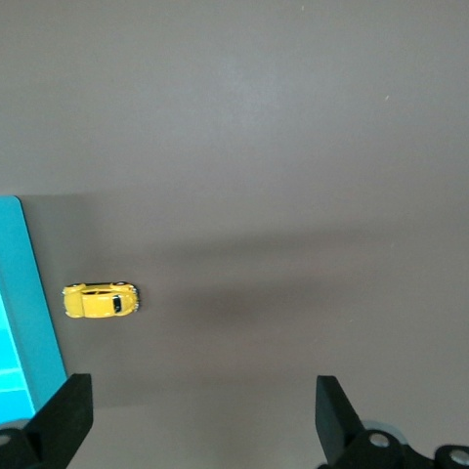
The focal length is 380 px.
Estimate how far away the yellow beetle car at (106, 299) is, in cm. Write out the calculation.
True size ≈ 10.4 cm
Endpoints: (65, 301), (139, 298)
Apparent size = √((139 − 65)² + (301 − 298)²) = 74 px
Distance = focal length × true size / apparent size = 380 × 10.4 / 74 = 53.4 cm
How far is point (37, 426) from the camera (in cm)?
11.5
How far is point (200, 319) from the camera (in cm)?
55.6
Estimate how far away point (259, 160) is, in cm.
50.4
